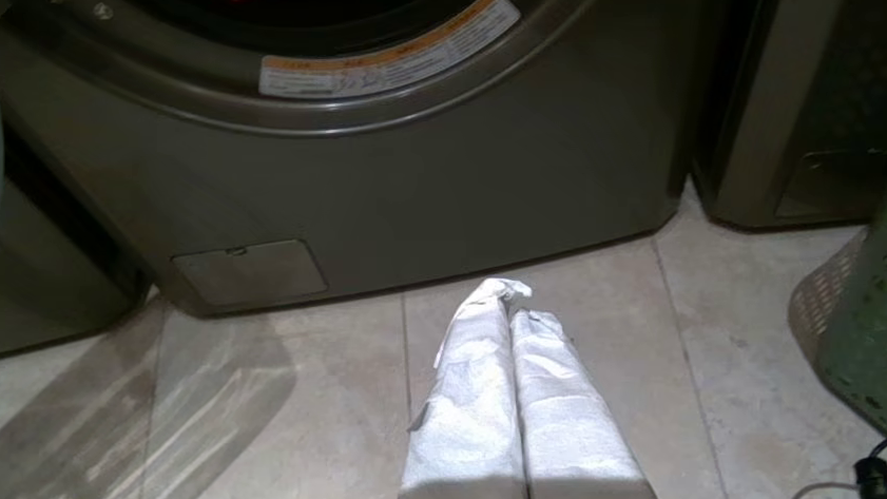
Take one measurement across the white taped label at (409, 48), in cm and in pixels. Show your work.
Physical span ≈ 23.5 cm
Edges: (262, 92), (519, 16)
Span in the image = √((519 - 262)² + (92 - 16)²) = 268 px
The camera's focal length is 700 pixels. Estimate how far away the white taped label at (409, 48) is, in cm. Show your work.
Distance = focal length · physical span / span in the image = 700 · 23.5 / 268 = 61.4 cm
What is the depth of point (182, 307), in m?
0.873
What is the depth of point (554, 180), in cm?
74.2
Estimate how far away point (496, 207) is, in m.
0.765
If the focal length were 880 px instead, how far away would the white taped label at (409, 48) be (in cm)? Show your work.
Distance = focal length · physical span / span in the image = 880 · 23.5 / 268 = 77.2 cm
